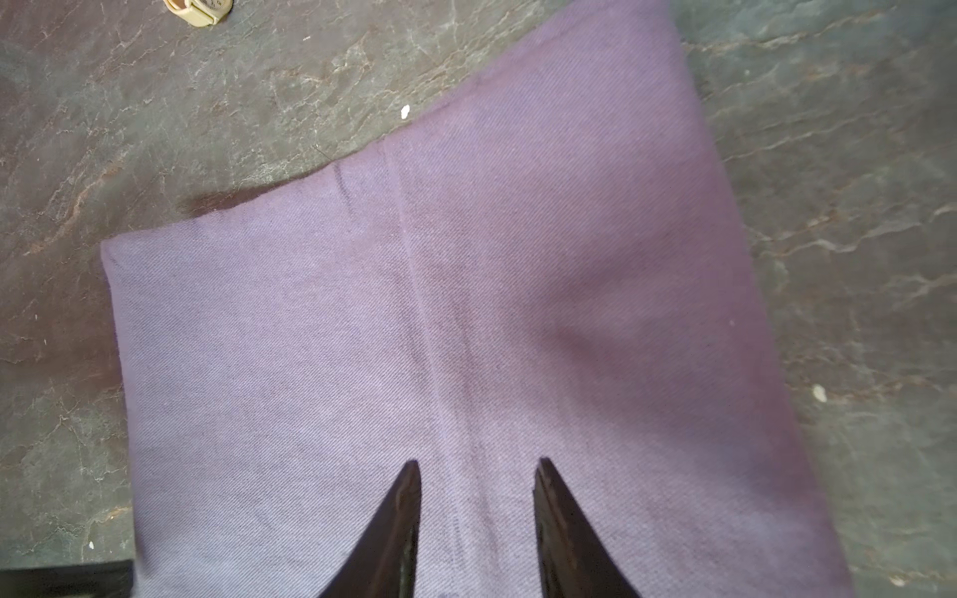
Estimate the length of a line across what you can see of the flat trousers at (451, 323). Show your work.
Physical span ~ 32.7 cm
Endpoints: (119, 355), (758, 295)
Apparent span = sqrt((758 - 119)**2 + (355 - 295)**2) = 642 px
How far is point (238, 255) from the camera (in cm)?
18.8
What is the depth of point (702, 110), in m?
0.15
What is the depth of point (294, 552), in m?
0.16
